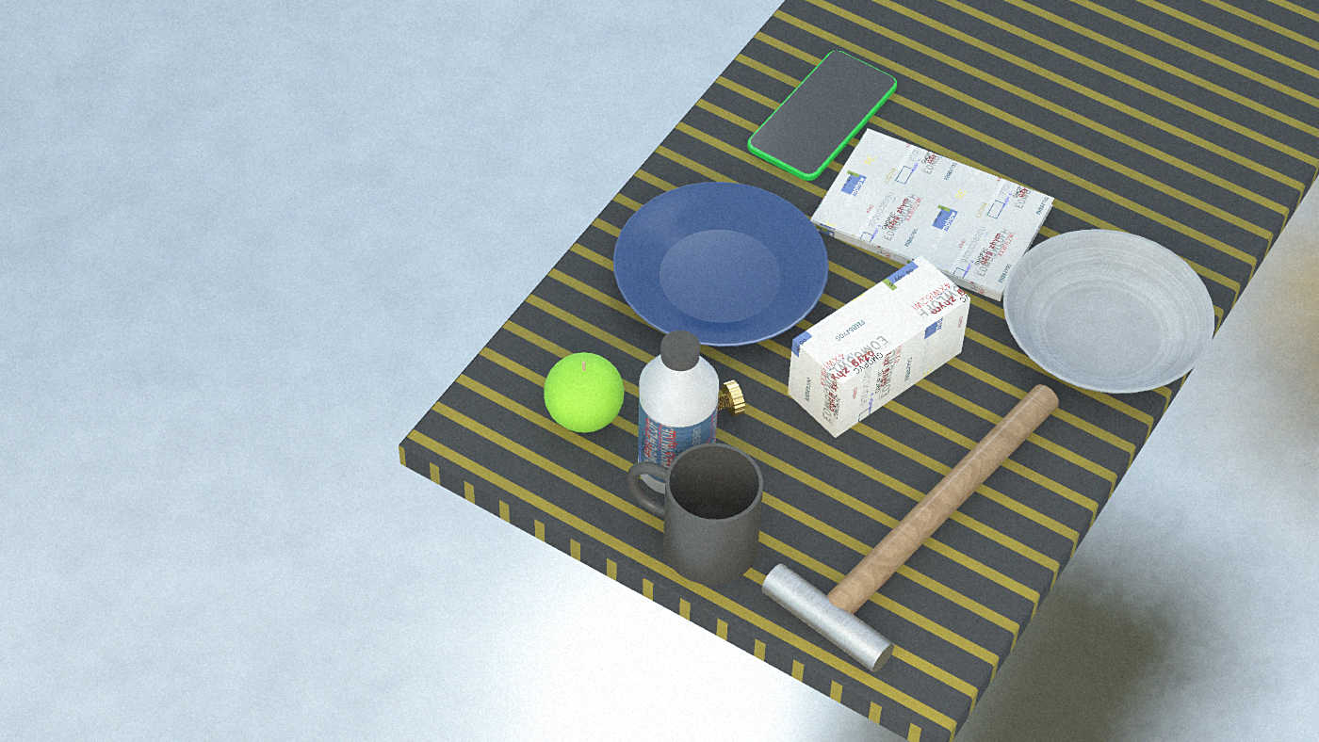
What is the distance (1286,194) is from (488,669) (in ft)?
3.618

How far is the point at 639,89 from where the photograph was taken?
350.8 centimetres

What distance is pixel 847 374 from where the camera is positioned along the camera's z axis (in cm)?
208.2

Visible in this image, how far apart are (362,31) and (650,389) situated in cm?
167.3

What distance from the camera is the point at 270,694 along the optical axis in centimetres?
292.3

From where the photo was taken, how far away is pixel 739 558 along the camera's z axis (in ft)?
6.648

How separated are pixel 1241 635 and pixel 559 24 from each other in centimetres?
126.8

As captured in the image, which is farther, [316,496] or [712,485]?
[316,496]

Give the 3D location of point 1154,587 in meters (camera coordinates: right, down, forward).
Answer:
(0.577, 0.252, 3.032)

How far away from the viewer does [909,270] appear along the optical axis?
2.149 metres

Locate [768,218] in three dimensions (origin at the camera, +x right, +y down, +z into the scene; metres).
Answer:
(0.095, -0.132, 2.262)

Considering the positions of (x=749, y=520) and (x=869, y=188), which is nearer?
(x=749, y=520)

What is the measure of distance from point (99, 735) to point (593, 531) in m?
1.030

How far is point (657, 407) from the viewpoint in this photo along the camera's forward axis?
2013mm

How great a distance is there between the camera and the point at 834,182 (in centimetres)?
229.3

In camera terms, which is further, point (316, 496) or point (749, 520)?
point (316, 496)

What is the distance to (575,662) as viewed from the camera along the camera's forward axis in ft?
9.697
